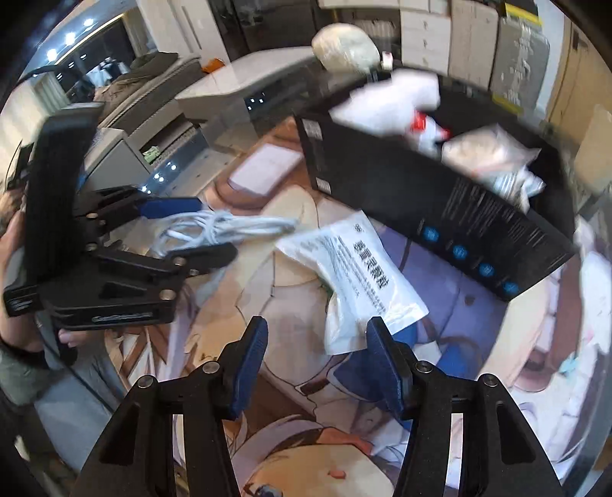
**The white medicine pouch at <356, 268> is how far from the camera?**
Depth: 14.3 centimeters.

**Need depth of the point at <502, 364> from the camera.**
10.4 centimeters.

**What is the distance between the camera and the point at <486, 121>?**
That's 12.2 centimeters.

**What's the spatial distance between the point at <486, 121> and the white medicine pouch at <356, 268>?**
Best guess: 16.0 centimeters.

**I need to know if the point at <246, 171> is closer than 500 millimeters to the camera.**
yes

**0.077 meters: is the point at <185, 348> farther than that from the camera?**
yes

